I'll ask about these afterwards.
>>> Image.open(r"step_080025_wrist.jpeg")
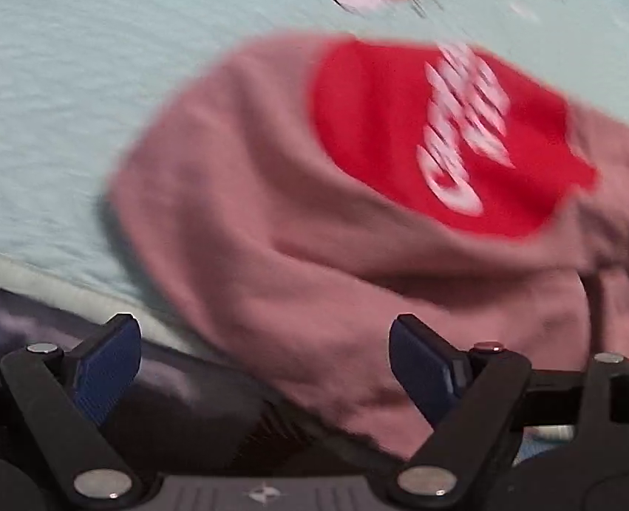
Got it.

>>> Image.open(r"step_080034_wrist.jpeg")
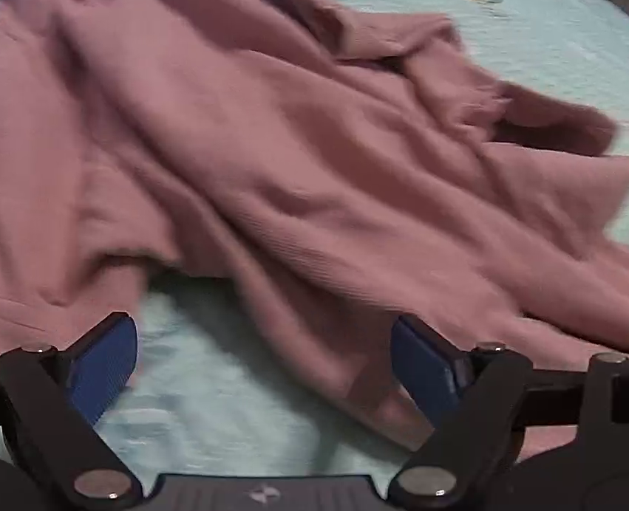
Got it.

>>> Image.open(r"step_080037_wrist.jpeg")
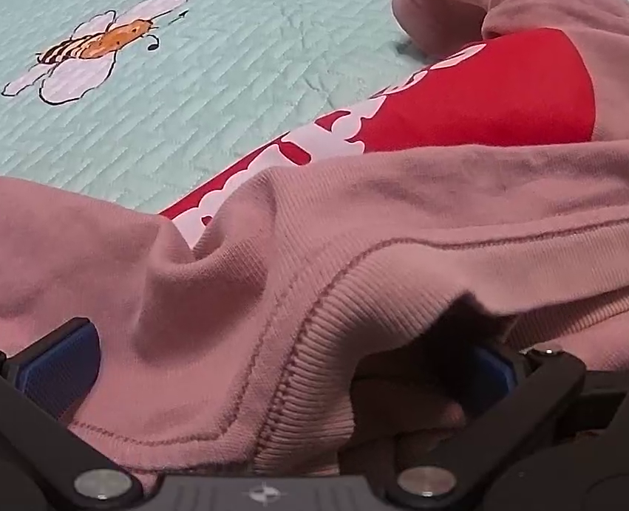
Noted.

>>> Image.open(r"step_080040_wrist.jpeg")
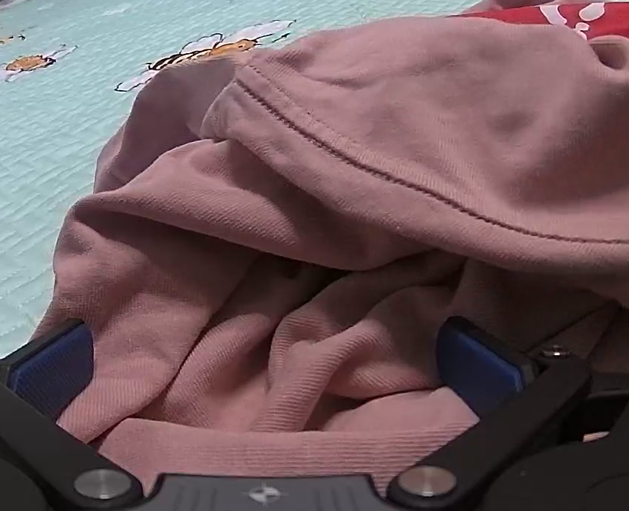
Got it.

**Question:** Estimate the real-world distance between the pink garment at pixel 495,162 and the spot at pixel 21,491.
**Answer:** roughly 119 millimeters

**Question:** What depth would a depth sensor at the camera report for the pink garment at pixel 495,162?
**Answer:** roughly 128 millimeters

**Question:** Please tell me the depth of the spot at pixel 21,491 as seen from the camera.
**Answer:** roughly 57 millimeters

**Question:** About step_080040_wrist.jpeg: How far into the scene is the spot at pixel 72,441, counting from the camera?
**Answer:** roughly 70 millimeters

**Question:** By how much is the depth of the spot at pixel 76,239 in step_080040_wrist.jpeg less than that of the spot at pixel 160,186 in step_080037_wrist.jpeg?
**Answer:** 121 millimeters

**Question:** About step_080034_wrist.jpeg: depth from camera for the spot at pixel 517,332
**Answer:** roughly 175 millimeters

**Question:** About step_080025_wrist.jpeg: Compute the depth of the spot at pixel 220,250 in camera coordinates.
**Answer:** roughly 206 millimeters

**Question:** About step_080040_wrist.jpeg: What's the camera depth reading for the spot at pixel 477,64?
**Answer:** roughly 140 millimeters

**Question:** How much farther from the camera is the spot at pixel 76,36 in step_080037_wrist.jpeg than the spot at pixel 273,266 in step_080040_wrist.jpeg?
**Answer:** 269 millimeters

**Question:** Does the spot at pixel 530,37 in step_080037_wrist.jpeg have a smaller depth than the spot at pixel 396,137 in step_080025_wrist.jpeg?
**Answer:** yes

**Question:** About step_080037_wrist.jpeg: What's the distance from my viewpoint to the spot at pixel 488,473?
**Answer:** roughly 67 millimeters

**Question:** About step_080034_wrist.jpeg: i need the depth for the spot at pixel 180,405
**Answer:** roughly 161 millimeters

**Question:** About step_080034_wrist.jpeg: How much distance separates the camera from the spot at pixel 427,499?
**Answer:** roughly 65 millimeters

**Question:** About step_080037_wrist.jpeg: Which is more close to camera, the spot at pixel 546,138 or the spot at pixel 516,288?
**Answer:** the spot at pixel 516,288

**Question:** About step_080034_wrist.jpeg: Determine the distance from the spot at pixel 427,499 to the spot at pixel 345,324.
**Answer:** roughly 97 millimeters

